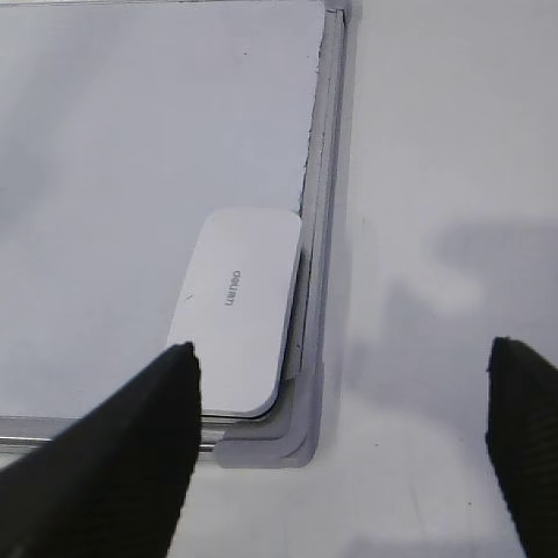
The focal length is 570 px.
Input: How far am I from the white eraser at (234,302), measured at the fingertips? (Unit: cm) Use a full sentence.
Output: From the end effector fingertips to the white eraser at (234,302) it is 20.5 centimeters.
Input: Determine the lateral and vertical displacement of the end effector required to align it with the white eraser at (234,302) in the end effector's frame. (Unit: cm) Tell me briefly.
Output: Shift 5.6 centimeters to the left and 8.1 centimeters down.
